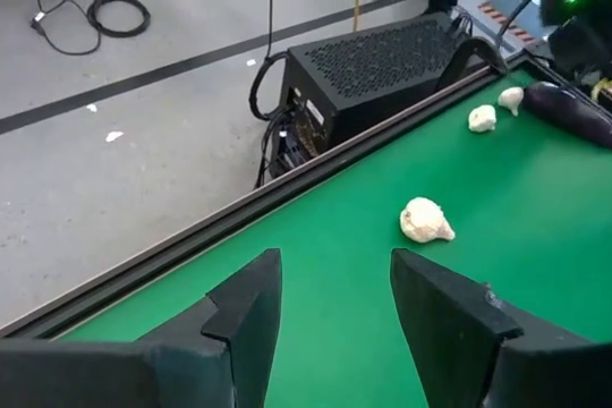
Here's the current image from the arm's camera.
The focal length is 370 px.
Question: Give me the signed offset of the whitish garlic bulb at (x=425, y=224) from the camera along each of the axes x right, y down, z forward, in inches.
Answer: (4.8, 0.7, 14.5)

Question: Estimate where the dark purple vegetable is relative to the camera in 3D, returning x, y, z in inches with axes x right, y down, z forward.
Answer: (13.8, -5.8, 20.2)

